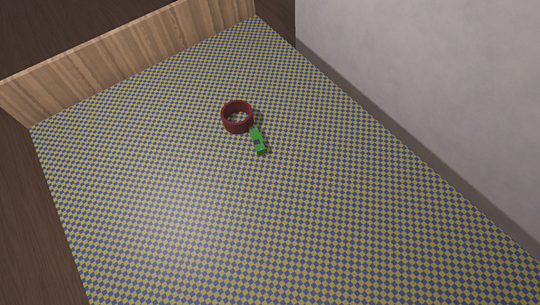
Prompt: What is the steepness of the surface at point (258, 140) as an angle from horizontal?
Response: ~0 degrees.

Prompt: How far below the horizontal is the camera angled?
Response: ~58 degrees.

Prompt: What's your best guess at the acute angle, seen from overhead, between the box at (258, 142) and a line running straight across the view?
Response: ~72 degrees.

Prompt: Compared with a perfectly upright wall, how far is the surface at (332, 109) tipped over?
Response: ~90 degrees.

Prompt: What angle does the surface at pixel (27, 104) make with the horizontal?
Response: ~90 degrees.

